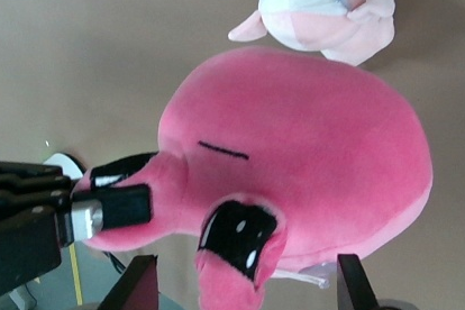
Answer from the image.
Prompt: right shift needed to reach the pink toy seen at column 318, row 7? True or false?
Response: True.

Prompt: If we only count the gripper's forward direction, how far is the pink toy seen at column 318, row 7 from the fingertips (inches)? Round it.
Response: 10 in.

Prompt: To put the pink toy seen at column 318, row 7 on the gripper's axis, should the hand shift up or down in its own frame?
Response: Up.

